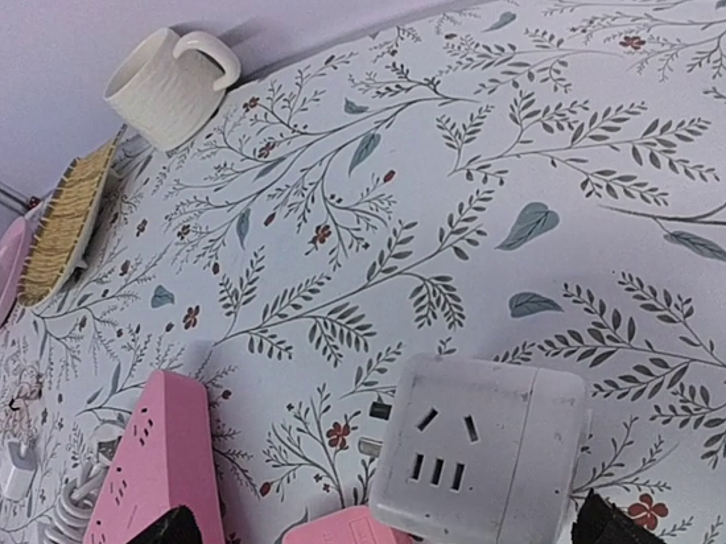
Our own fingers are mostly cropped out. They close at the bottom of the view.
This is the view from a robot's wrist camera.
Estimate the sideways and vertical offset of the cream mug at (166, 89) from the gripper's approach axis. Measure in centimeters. Shift 18.6 cm left and 11.7 cm up.
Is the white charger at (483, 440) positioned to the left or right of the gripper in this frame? Right, as far as I can tell.
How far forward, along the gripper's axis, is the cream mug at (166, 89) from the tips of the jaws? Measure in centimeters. Still 31.5 cm.
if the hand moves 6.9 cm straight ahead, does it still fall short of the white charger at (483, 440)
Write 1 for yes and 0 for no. 0
